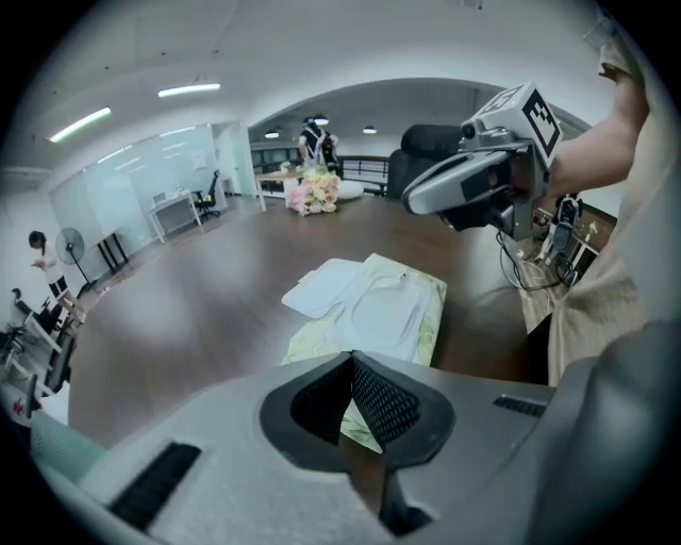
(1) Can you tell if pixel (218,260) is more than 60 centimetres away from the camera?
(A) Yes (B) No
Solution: (B)
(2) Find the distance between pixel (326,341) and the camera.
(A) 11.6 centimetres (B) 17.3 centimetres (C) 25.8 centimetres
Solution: (A)
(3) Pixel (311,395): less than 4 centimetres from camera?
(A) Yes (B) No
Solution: (B)
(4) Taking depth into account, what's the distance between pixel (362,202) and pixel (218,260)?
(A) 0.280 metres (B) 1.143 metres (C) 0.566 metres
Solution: (C)
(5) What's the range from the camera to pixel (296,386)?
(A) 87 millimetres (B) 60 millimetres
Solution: (B)
